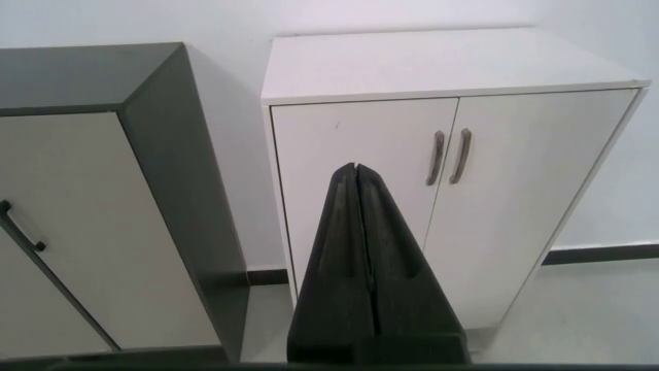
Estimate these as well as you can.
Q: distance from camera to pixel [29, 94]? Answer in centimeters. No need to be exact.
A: about 43 cm
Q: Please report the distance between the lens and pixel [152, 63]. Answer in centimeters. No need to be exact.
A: about 51 cm
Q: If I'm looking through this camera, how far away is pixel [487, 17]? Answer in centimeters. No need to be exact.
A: about 60 cm
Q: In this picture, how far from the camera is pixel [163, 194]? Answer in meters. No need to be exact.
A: about 0.50 m
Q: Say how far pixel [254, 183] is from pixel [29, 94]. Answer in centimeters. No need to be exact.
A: about 43 cm
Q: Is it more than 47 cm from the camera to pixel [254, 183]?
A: yep
